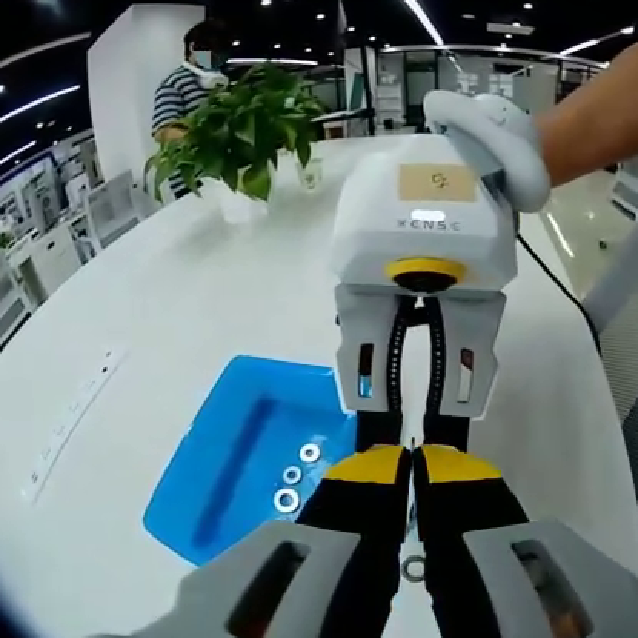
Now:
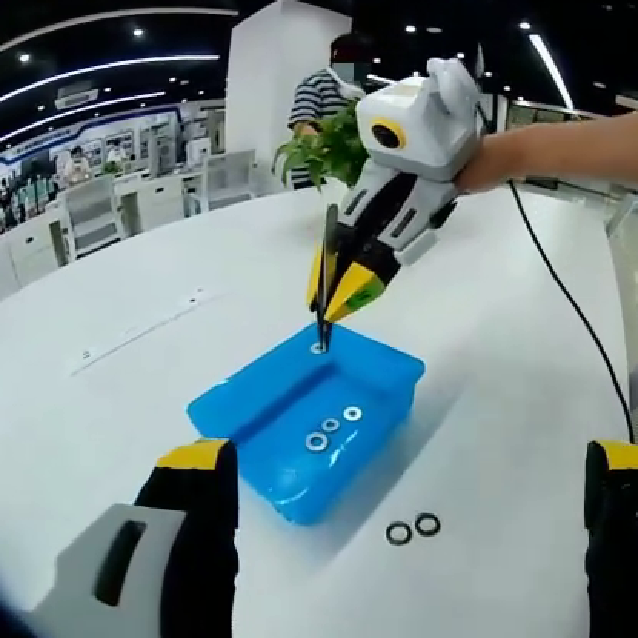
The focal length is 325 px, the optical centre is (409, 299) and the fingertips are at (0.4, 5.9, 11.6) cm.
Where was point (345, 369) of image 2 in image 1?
[281, 403]
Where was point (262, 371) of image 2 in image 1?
[201, 437]
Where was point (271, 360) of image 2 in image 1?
[206, 420]
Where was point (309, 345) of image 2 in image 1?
[232, 391]
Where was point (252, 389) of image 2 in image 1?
[199, 464]
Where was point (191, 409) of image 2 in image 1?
[147, 515]
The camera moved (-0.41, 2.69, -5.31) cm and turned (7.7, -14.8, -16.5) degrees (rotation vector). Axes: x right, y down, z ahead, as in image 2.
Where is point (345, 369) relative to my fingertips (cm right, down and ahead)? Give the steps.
In image 1: (281, 403)
Lens distortion: large, but it has little effect on this depth
Without the rotation = (281, 403) rotated by (-7.7, 14.8, 16.5) degrees = (337, 415)
Shift in y = 415 - 369 = 46 px
Pixels from centre = 415 - 299 = 116 px
Depth = (focal length · move down - pixels from centre · move ahead) / shift = (325 · 2.69 - 116 · (-5.31)) / 46 = (874.25 - (-615.96)) / 46 = 1490.21 / 46 = 32.4 cm
Right of the camera ≈ -6.6 cm
Down from the camera ≈ 7.2 cm
Offset = (right, down, depth) - fingertips = (-6.6, 7.2, 32.4) - (0.4, 5.9, 11.6) = (-7.0, 1.3, 20.8) cm
Would the fingertips close on that exact spot? no
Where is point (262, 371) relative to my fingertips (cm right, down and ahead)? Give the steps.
In image 1: (201, 437)
Lens distortion: too large to triangulate
Depth by eye ≈ 25.8 cm
Right of the camera ≈ -12.8 cm
Down from the camera ≈ 6.3 cm
Offset = (right, down, depth) - fingertips = (-12.8, 6.3, 25.8) - (0.4, 5.9, 11.6) = (-13.2, 0.4, 14.2) cm
Would the fingertips close on that exact spot? no
